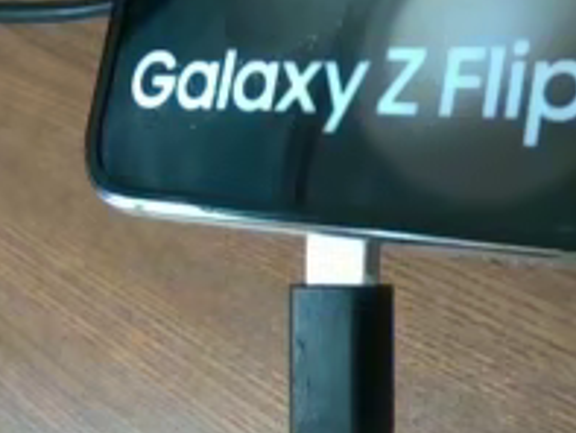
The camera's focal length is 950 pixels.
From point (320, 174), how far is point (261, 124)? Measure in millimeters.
Looks like 9 mm.
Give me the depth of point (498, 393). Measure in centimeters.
I'd say 21.2 cm.
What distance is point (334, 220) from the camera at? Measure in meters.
It's about 0.091 m away.
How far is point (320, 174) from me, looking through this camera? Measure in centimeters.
9.3 cm, roughly.
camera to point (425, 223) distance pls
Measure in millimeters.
Point (425, 223) sits about 86 mm away.
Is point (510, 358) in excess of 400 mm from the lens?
Nope
